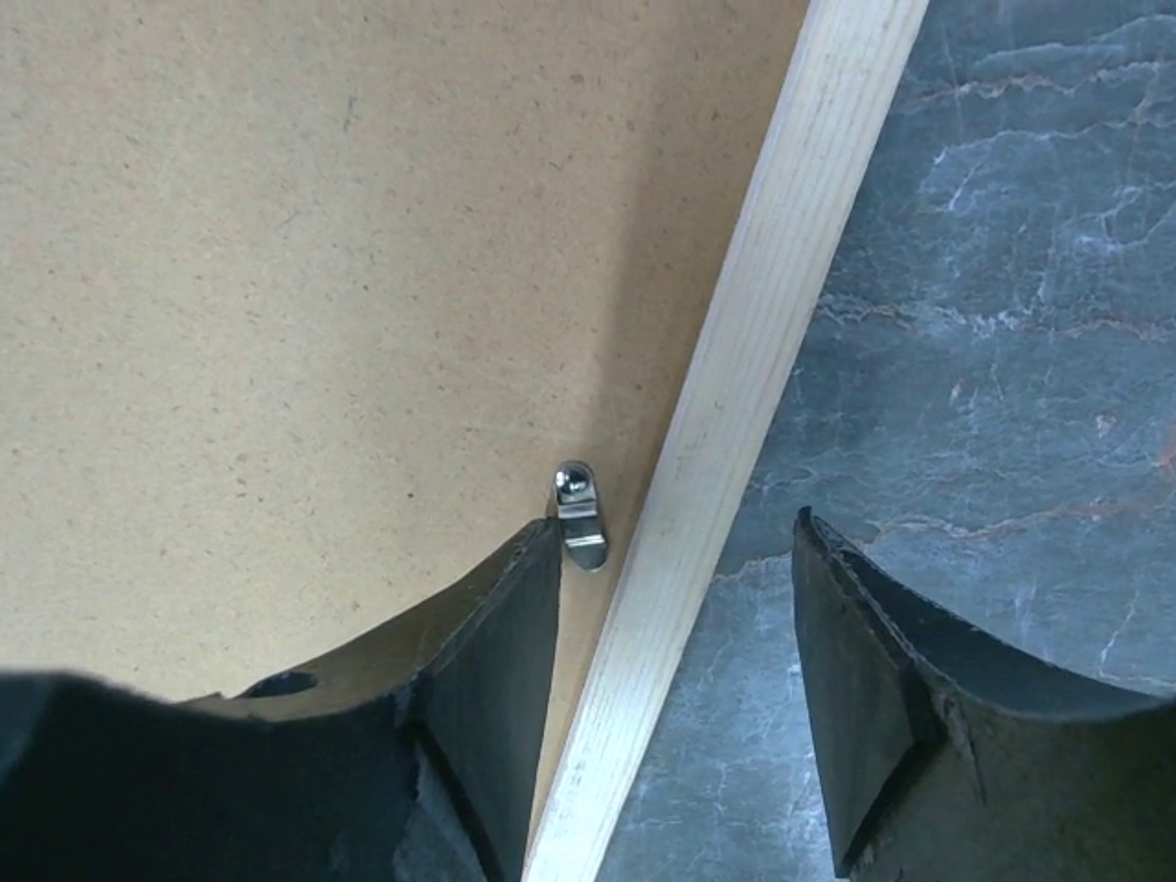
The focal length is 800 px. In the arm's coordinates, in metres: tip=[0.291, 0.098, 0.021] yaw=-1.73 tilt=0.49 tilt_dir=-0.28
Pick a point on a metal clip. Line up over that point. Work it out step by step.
Metal clip: pixel (577, 506)
Spot straight below the gripper: (673, 502)
Offset right in the picture ≈ -0.019 m
Offset up in the picture ≈ -0.001 m
Picture right, in the arm's axes = (cos(yaw), sin(yaw)) = (cos(-1.73), sin(-1.73)) = (-0.159, -0.987)
Picture up, in the arm's axes = (-sin(yaw), cos(yaw)) = (0.987, -0.159)
Move = offset right · picture right + offset up · picture up = -0.019 · (-0.159, -0.987) + (-0.001) · (0.987, -0.159) = (0.002, 0.019) m
New position = tip + move = (0.291, 0.098) + (0.002, 0.019) = (0.293, 0.117) m
Distance to move = √(0.002² + 0.019²) = 0.019 m
Lined up before the move (within 0.02 m)? 0.019 < 0.02, so yes
